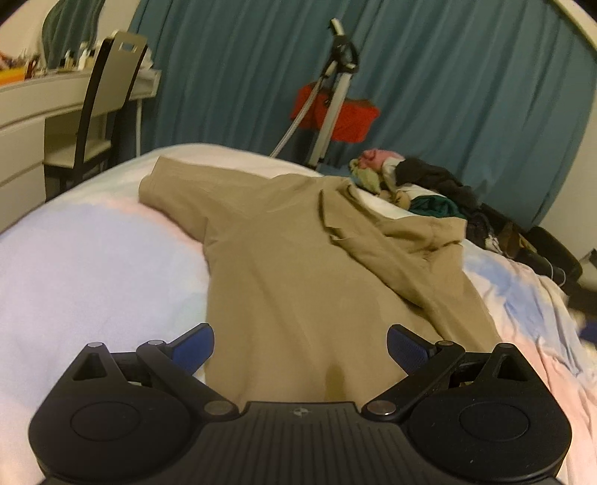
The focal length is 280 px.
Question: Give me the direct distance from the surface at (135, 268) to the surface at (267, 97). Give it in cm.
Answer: Roughly 141.3 cm.

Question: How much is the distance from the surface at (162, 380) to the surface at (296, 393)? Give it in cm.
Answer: Roughly 12.3 cm.

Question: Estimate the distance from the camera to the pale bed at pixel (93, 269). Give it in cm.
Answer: Roughly 19.5 cm.

